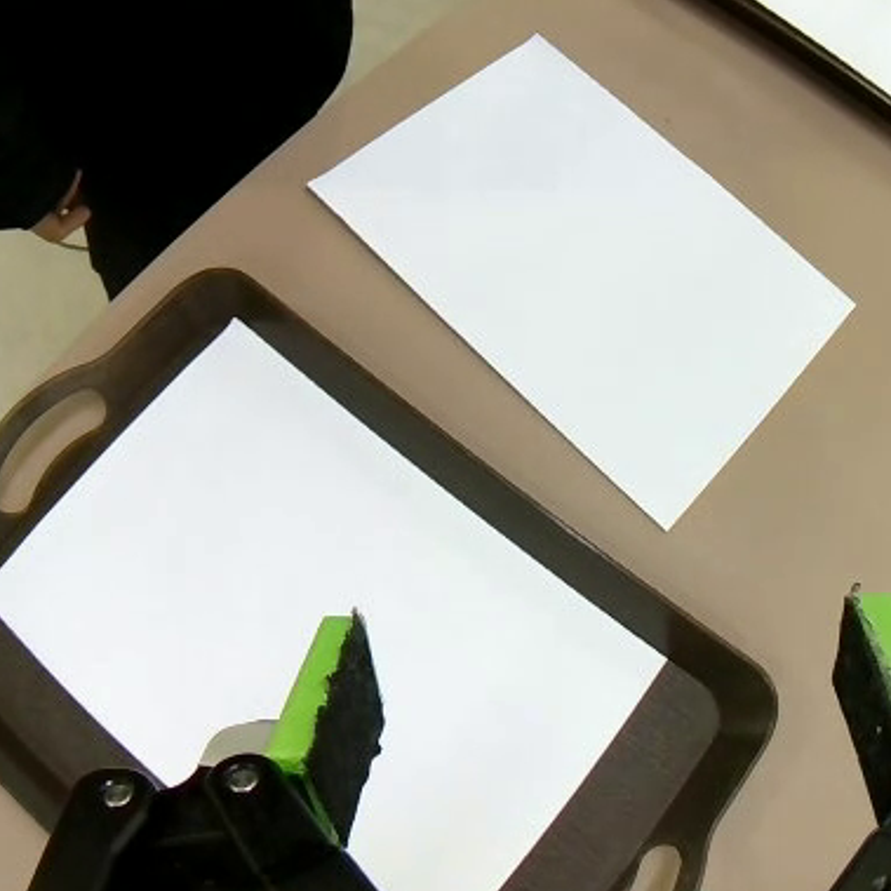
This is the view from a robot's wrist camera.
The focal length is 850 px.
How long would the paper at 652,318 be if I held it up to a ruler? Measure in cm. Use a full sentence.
The longest visible dimension of the paper at 652,318 is 28.9 cm.
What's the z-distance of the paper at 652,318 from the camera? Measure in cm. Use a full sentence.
The paper at 652,318 sits 50.7 cm from the camera.
